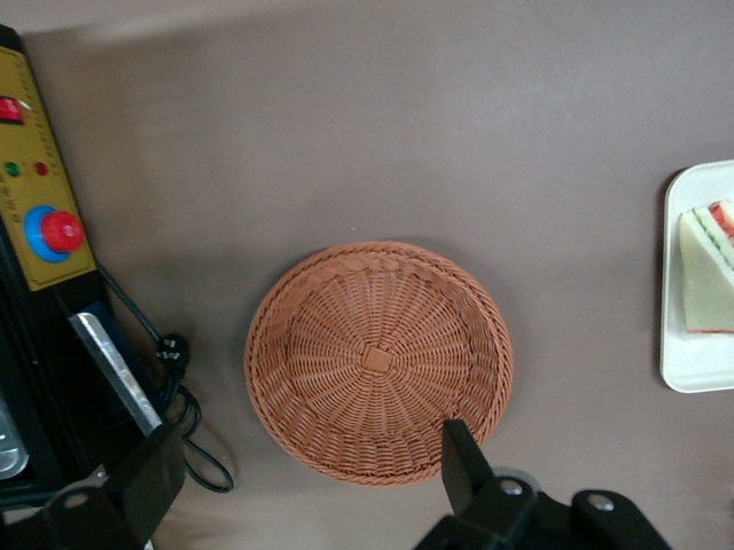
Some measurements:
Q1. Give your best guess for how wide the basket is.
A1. Approximately 0.287 metres.

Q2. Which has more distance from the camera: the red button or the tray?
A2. The tray.

